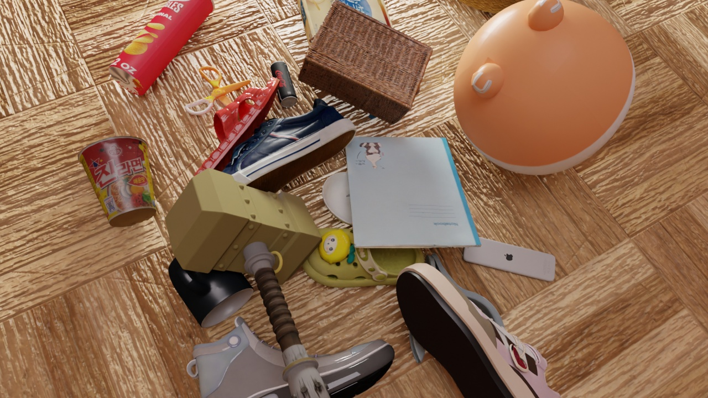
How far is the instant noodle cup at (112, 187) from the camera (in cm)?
76.0
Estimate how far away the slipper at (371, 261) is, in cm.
74.9
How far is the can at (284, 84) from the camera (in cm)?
89.4
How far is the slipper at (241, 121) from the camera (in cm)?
80.6
